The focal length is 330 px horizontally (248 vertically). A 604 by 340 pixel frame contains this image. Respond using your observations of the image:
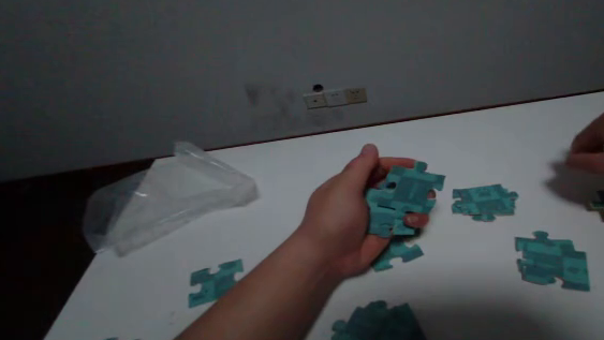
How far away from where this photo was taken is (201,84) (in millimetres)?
1369

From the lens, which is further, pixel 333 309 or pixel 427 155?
pixel 427 155

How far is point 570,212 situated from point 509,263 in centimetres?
10.0

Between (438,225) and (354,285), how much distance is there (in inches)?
4.50

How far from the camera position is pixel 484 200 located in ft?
1.050

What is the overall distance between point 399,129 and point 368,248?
27.0 centimetres

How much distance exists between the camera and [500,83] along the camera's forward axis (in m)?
1.273

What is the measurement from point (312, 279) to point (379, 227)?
77 mm

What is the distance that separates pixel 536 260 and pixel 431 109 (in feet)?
4.149

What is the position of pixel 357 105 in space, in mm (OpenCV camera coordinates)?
(237, -362, 1406)

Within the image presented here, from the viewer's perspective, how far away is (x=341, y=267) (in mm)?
259

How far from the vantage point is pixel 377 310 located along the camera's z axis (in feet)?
0.877

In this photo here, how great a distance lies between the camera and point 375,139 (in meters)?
0.475

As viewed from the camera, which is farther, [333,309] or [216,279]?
[216,279]

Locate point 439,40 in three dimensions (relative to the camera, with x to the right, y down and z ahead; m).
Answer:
(0.520, -0.657, 1.199)

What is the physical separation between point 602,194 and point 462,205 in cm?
14.1

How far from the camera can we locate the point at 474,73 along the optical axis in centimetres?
125.0

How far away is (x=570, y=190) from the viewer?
0.297 meters

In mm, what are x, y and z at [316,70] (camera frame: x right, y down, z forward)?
(63, -501, 1297)

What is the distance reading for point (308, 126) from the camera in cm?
147.3

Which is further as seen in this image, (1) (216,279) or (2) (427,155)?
(2) (427,155)
